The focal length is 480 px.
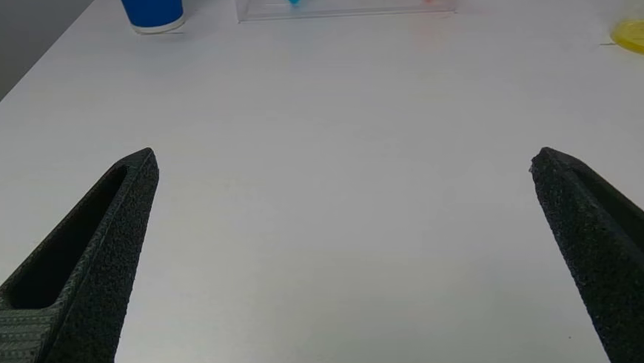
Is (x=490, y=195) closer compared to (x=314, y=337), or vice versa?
(x=314, y=337)

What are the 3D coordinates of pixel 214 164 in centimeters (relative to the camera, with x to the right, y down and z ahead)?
(-7.7, -1.2, 33.8)

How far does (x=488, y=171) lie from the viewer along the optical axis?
1.064 ft

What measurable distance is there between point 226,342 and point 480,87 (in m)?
0.295

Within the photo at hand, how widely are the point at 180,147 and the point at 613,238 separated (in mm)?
312

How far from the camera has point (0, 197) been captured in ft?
1.052

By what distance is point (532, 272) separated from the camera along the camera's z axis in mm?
261

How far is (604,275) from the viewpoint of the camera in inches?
3.64

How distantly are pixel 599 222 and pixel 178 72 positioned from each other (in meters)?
0.415

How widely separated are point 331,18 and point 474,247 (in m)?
0.343

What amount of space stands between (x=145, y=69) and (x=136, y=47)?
0.185 feet

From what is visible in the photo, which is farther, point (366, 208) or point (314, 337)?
point (366, 208)

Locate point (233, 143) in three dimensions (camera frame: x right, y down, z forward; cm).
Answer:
(-6.7, -2.9, 35.8)

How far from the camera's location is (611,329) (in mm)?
90

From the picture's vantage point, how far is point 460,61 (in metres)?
0.439

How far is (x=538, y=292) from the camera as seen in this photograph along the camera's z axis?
251 mm

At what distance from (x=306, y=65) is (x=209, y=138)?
0.432ft

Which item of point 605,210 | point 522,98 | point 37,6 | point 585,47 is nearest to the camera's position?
point 605,210

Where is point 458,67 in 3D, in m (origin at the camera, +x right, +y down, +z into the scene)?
(0.123, -0.103, 0.432)

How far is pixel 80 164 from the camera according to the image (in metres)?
0.345

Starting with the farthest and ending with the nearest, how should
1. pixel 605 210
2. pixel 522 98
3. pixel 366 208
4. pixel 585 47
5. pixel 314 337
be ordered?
pixel 585 47 > pixel 522 98 > pixel 366 208 > pixel 314 337 > pixel 605 210

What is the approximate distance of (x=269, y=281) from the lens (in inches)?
10.29
